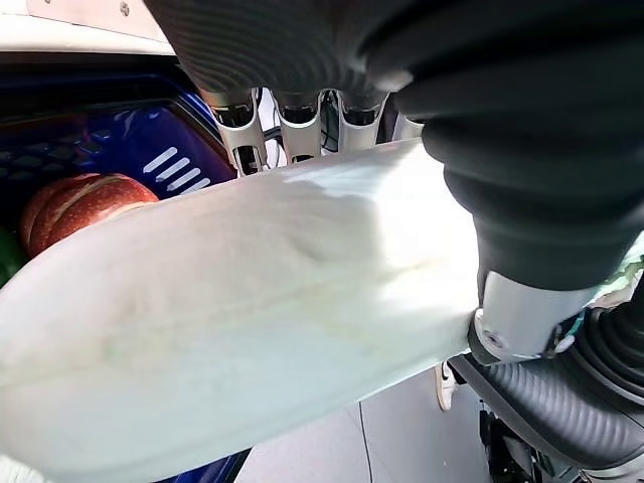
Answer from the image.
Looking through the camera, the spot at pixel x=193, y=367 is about 9.5 centimeters away.
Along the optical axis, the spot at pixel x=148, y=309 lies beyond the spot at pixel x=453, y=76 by 5.0 centimeters.
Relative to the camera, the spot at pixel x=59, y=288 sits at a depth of 10.3 centimeters.
